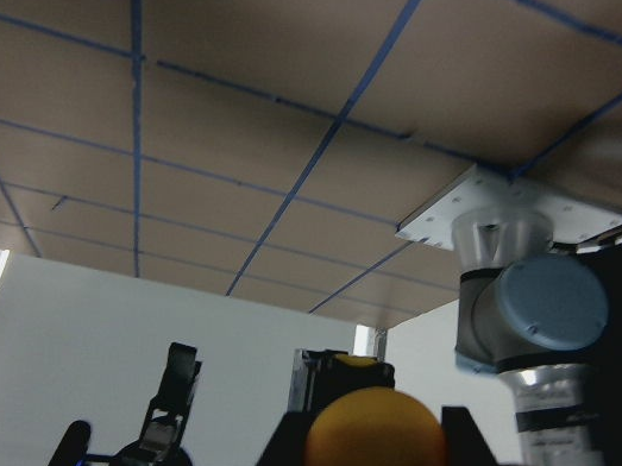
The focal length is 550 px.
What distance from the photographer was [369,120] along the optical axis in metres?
0.66

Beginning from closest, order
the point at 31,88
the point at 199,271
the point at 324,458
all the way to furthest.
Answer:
the point at 324,458
the point at 31,88
the point at 199,271

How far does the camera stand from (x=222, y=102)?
0.67m

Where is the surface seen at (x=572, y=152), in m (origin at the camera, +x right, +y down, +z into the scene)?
(0.317, -0.097, 0.661)

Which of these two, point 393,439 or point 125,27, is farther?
point 125,27

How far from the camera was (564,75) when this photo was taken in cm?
54.1

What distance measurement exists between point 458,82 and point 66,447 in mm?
505

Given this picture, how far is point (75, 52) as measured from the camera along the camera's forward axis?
2.052ft

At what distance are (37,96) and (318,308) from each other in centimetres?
95.8

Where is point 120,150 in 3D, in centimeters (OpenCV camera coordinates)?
(-27.9, -12.1, 82.4)

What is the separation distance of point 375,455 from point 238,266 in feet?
3.77

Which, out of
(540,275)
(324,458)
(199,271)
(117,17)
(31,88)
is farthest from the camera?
(199,271)

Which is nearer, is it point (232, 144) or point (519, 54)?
point (519, 54)

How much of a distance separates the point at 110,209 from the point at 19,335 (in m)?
1.66

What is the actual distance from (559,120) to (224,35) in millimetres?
374

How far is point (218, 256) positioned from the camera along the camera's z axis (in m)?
1.21

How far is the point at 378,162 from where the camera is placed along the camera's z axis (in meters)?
0.75

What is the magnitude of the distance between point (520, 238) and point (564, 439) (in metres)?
0.30

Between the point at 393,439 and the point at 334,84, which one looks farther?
the point at 334,84

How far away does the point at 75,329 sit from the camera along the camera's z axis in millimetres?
2444

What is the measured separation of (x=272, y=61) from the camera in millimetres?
588

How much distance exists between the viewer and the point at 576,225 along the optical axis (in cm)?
82.0

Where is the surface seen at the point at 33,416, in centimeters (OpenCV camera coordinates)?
(-114.0, 75.7, 230.1)
